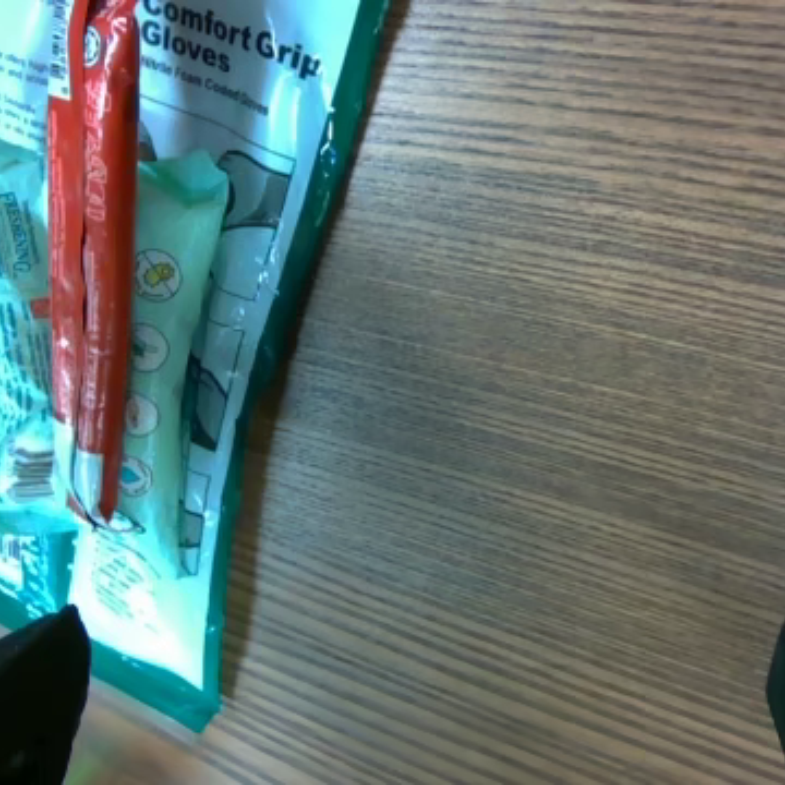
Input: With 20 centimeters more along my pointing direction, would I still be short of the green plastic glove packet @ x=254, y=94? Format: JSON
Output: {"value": false}
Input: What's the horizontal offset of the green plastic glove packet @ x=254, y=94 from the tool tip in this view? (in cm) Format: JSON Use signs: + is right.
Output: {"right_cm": -4}
